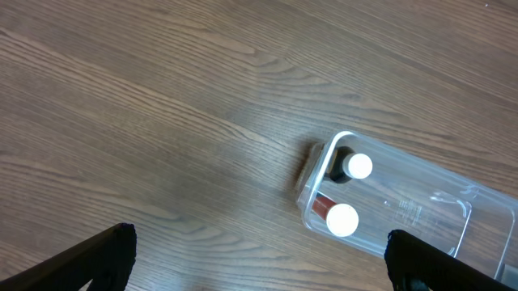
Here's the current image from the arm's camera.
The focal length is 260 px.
how far in front of the tool tip is the white cap at (x=342, y=219), along the approach
A) 14.3 cm
B) 31.3 cm
Answer: A)
Would you need to slide right to line up with the white cap at (x=342, y=219)?
A) Yes
B) No
Answer: A)
